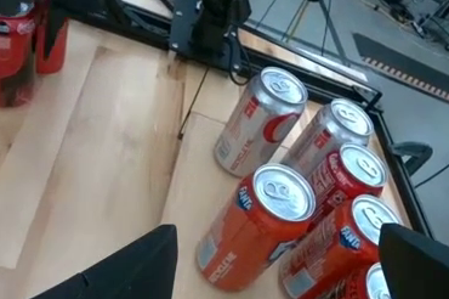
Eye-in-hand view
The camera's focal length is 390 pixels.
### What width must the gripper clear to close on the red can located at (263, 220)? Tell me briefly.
Probably around 5.9 cm.

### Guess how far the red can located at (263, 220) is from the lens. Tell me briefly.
Maybe 29.0 cm.

